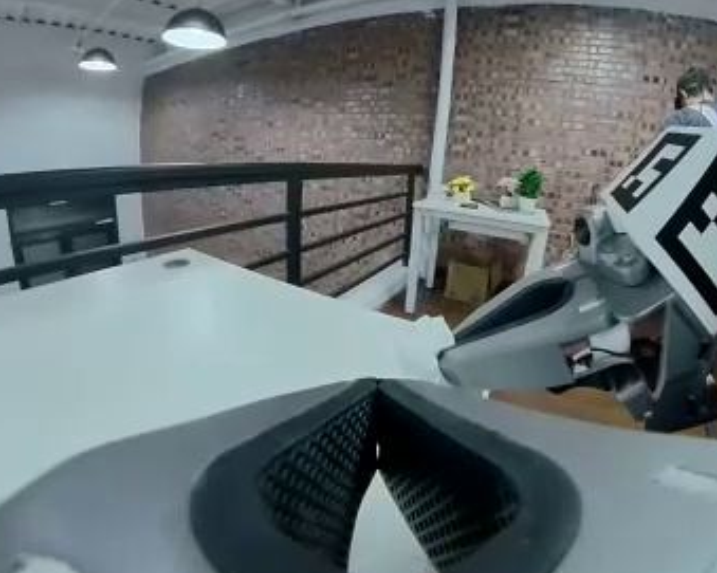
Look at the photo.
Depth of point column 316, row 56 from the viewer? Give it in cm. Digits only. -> 273
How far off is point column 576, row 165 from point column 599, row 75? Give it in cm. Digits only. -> 73
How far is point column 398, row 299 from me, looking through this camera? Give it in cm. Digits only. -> 243
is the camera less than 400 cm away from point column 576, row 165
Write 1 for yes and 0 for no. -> 1
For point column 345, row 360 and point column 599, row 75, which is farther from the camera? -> point column 599, row 75
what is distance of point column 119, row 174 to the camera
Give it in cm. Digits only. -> 72
